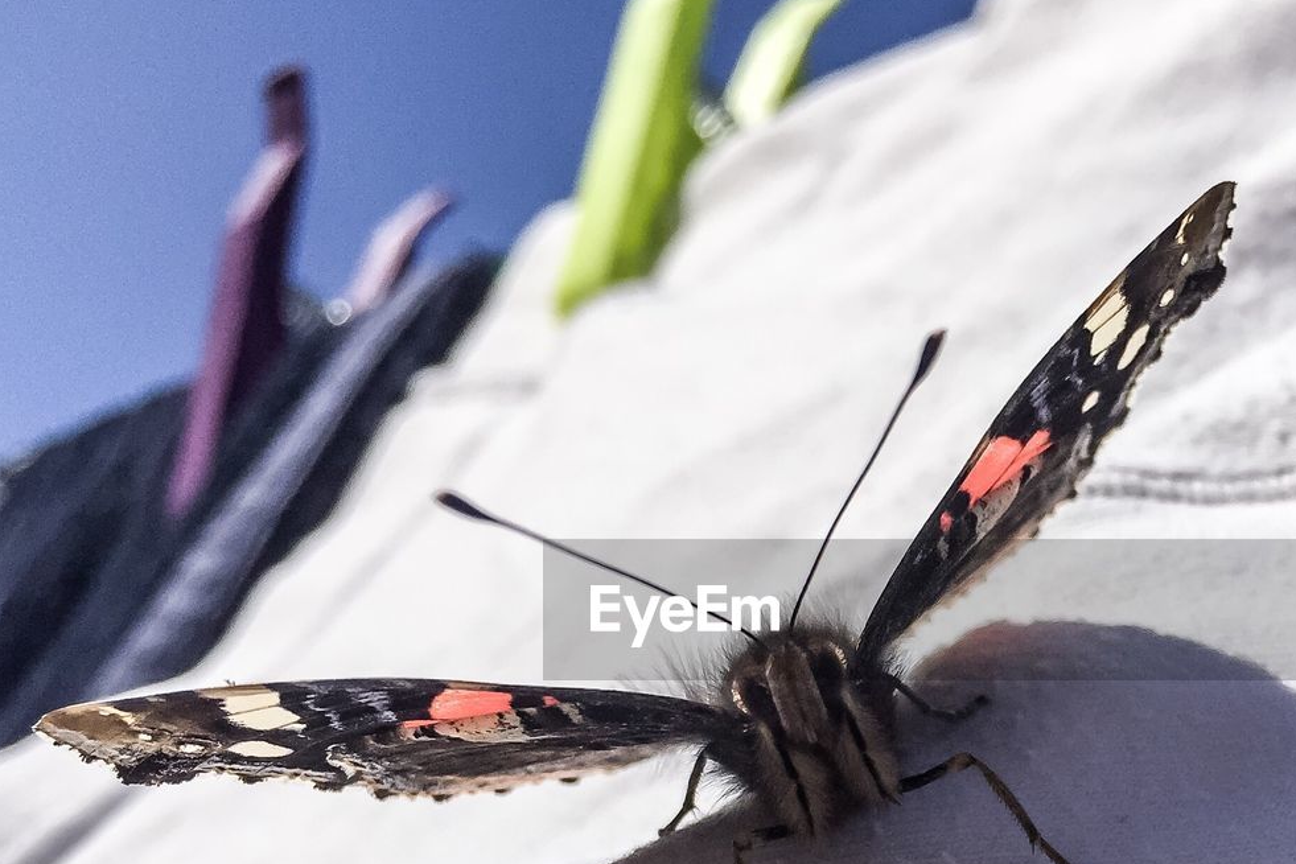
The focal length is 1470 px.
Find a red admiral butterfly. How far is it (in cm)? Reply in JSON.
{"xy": [765, 691], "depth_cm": 7.1}
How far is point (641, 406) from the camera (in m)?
0.14
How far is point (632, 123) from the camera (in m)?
0.17
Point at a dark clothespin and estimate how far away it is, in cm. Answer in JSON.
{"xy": [246, 288], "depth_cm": 16.7}
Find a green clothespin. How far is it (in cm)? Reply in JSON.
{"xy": [778, 52], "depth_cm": 19.3}
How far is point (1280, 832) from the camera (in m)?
0.07
